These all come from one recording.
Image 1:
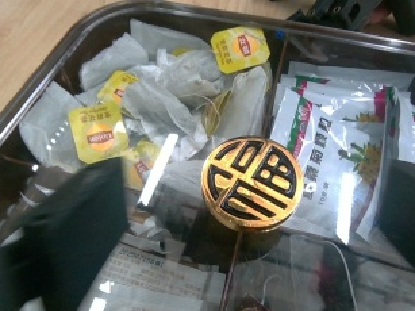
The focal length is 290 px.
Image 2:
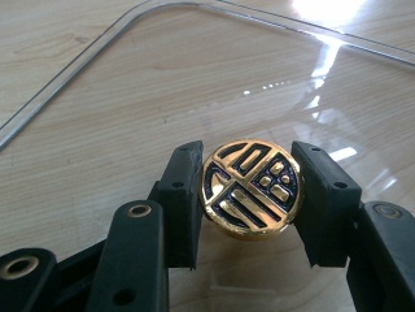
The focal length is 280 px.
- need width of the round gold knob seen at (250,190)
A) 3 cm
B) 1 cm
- A
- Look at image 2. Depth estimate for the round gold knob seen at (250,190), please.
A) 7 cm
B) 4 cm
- A
